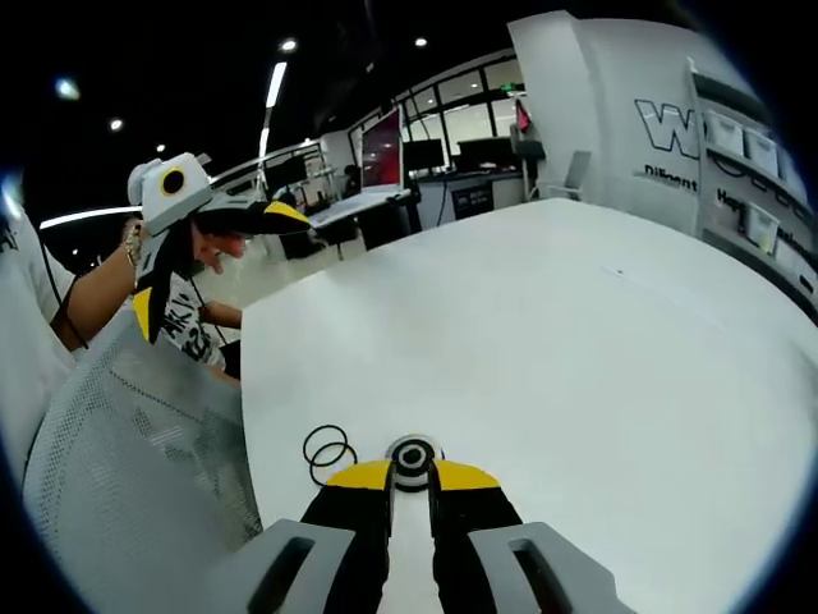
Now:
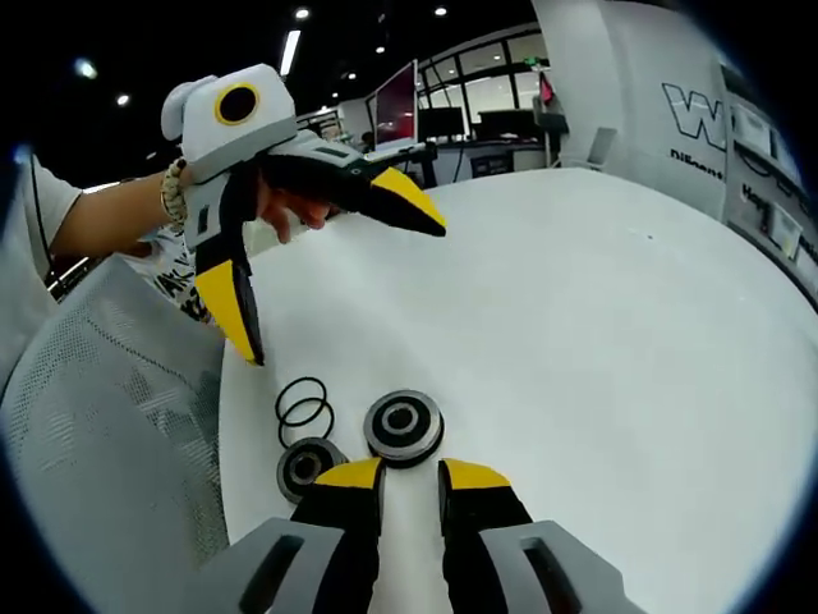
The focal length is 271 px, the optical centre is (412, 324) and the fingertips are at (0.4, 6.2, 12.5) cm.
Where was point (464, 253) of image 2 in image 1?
[449, 295]
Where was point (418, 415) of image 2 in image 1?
[425, 453]
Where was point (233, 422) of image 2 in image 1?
[265, 465]
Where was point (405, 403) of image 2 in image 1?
[416, 444]
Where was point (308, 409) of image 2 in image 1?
[333, 452]
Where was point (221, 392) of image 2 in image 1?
[247, 437]
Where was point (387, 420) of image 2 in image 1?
[403, 457]
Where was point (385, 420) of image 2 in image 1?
[401, 457]
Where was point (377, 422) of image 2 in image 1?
[395, 459]
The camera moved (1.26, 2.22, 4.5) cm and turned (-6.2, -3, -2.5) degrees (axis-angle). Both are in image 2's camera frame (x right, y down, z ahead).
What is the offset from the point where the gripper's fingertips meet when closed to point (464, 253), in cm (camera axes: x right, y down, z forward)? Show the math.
Match in image 1: (449, 295)
Lens distortion: too large to triangulate
Estimated depth ~ 30.7 cm
Right of the camera ~ 6.2 cm
Down from the camera ~ -8.4 cm
Offset = (right, down, depth) - fingertips = (6.2, -8.4, 30.7) - (0.4, 6.2, 12.5) = (5.8, -14.6, 18.2) cm
If I closed now, would that point be between the fingertips? no
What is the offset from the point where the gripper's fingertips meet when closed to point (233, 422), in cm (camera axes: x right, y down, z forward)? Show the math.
Match in image 1: (265, 465)
Lens distortion: large, but it mostly cancels out here
Without the rotation = (265, 465) rotated by (6.2, 3, 2.5) degrees = (284, 421)
Disparity in x = 284 - 233 = 51 px
Pixels from centre = 284 - 412 = -128 px
Depth = (focal length * move right - pixels from centre * move ahead) / disparity = (271 * 1.26 - (-128) * 4.5) / 51 = (341.46 - (-576)) / 51 = 917.46 / 51 = 18.0 cm
Right of the camera ~ -15.0 cm
Down from the camera ~ 8.2 cm
Offset = (right, down, depth) - fingertips = (-15.0, 8.2, 18.0) - (0.4, 6.2, 12.5) = (-15.4, 2.0, 5.5) cm
If I closed now, would that point be between the fingertips? no
